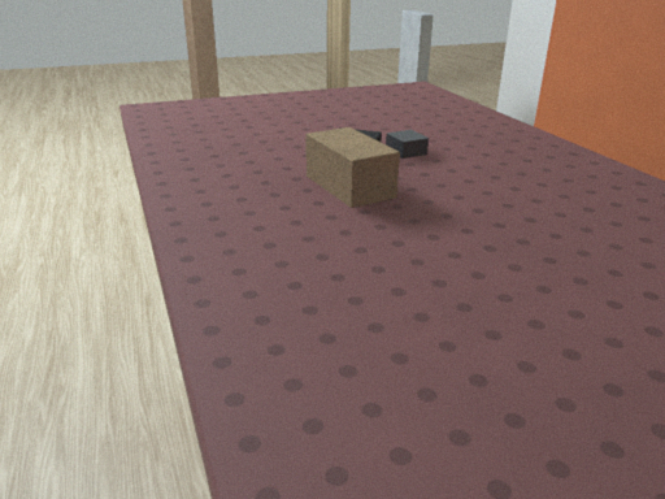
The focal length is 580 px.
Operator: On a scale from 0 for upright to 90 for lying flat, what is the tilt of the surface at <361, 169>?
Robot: 0°
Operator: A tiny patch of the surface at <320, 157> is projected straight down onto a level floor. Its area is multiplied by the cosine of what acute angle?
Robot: 90°
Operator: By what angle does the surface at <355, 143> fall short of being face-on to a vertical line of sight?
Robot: 0°
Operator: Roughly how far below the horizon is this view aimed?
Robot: 28°
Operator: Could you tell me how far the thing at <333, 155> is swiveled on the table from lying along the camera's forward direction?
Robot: 29°
